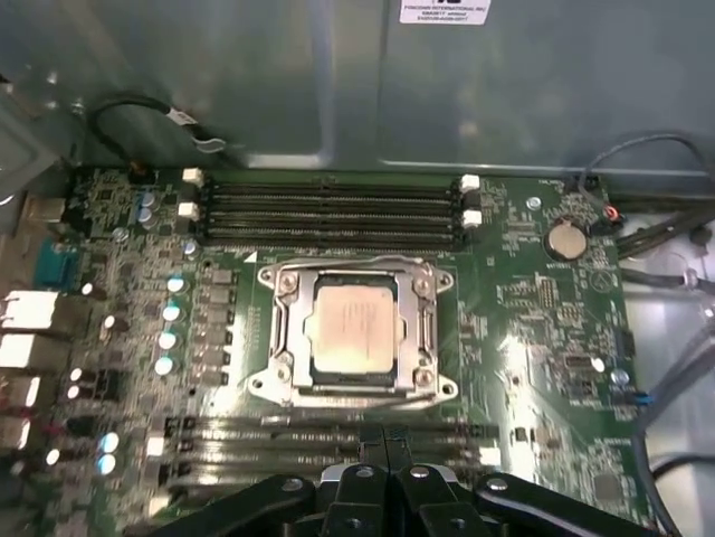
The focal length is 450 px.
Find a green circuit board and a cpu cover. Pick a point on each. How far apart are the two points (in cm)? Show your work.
Green circuit board: at (536, 314), depth ≈ 23.1 cm
Cpu cover: at (416, 324), depth ≈ 22.2 cm
Offset in the image plane ≈ 6.5 cm
Depth offset = 23.1 - 22.2 = 0.9 cm
Straight-line distance = sqrt(offset in the image plane^2 + depth offset^2) = sqrt(6.5^2 + 0.9^2) = 6.6 cm
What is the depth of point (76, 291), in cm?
23.0
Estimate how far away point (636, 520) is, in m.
0.20
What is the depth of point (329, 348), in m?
0.22
